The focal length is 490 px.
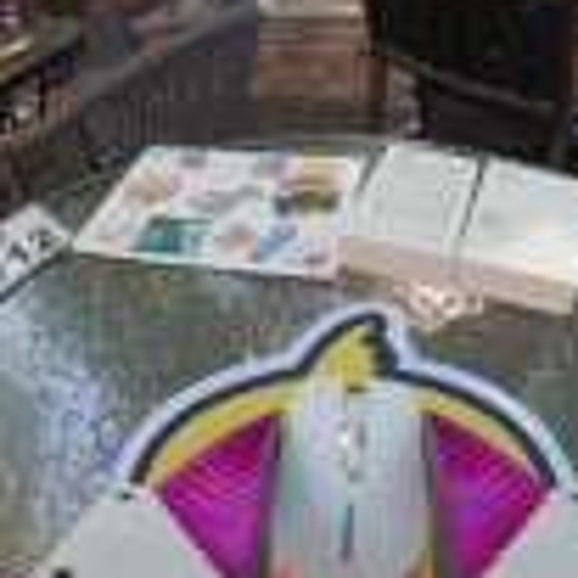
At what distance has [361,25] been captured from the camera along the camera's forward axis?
1.849 m

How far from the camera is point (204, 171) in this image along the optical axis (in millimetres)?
416

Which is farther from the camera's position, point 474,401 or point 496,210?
point 496,210

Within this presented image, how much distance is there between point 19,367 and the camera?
0.278m

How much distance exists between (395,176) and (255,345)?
158 mm

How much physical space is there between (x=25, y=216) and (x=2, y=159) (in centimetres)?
29.6

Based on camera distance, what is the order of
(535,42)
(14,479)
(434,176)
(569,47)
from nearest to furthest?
(14,479)
(434,176)
(569,47)
(535,42)

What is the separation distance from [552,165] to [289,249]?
23.79 inches

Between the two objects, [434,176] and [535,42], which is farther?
[535,42]

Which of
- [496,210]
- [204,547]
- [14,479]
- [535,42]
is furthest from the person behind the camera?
[535,42]

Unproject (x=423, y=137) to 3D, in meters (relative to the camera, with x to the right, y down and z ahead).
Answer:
(0.259, -0.294, 0.899)

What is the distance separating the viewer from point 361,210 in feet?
1.030

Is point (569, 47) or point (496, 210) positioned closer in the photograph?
point (496, 210)

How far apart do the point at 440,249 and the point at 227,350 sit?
0.138m

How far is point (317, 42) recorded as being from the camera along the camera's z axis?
6.421ft

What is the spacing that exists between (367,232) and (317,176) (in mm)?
114

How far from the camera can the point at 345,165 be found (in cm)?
40.3

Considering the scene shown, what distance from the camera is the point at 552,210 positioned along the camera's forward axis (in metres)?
0.298

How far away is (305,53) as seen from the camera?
2.008 meters

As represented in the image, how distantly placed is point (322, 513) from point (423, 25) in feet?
2.775

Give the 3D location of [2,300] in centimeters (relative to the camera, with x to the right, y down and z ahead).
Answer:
(-21.6, 1.4, 32.3)

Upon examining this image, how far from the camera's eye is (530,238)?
280mm

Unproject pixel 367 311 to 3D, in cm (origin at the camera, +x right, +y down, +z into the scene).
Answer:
(4.6, 1.4, 28.7)
